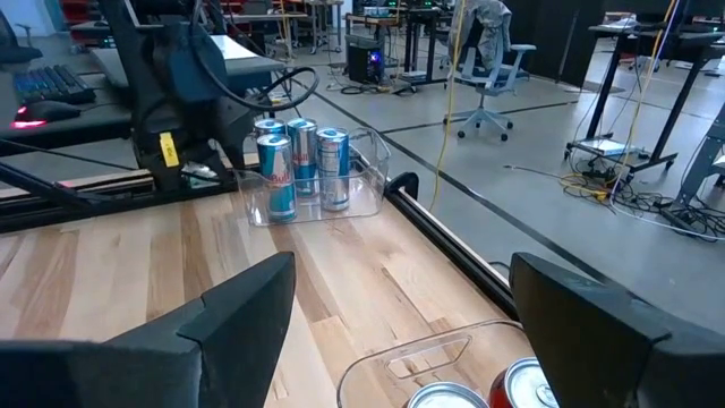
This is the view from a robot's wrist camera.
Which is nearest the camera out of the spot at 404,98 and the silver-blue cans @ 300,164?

It's the silver-blue cans @ 300,164.

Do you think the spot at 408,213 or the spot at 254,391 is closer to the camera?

The spot at 254,391 is closer to the camera.

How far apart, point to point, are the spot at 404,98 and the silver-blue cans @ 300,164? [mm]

It comes to 4510 millimeters.

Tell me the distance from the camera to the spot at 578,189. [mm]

That's 2691 millimeters.

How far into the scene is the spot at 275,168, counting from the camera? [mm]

It's 570 millimeters away.

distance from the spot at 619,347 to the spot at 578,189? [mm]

Estimated: 3026 millimeters.

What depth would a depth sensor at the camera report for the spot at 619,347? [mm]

About 66 millimeters.

